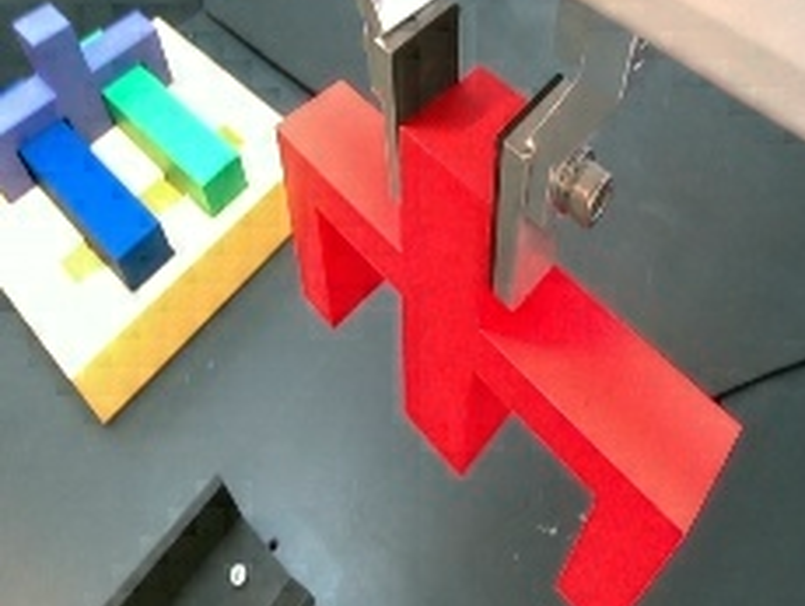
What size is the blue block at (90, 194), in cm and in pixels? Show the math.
Real size ~ 14.0 cm
Edges: (38, 133), (157, 271)
Size in the image = sqrt((157 - 38)**2 + (271 - 133)**2) = 182 px
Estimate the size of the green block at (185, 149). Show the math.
Real size ~ 13.6 cm
Edges: (118, 82), (232, 196)
Size in the image = sqrt((232 - 118)**2 + (196 - 82)**2) = 161 px
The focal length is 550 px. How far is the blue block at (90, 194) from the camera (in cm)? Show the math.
Distance from the camera = focal length * real size / size in the image = 550 * 14.0 / 182 = 42.3 cm
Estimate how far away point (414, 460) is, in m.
0.404
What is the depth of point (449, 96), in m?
0.143
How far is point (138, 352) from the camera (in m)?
0.405
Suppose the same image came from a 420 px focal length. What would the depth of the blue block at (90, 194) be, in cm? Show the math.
Distance from the camera = focal length * real size / size in the image = 420 * 14.0 / 182 = 32.3 cm
